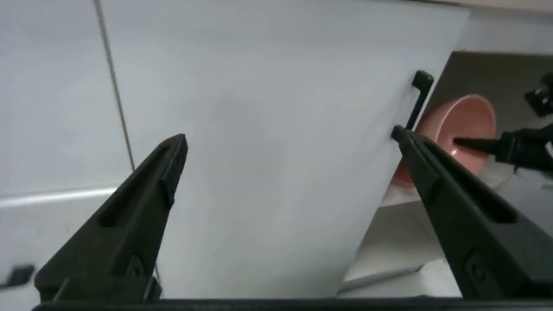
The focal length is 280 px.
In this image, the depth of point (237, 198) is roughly 38.1 centimetres.
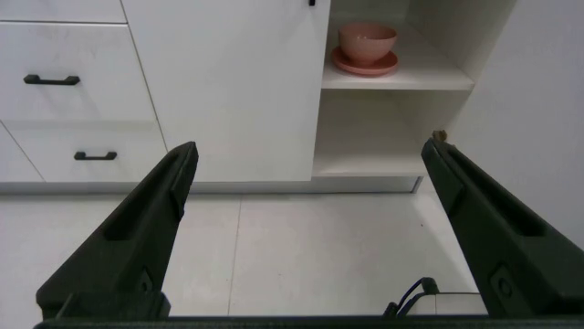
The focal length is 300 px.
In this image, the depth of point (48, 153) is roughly 77.9 centimetres.
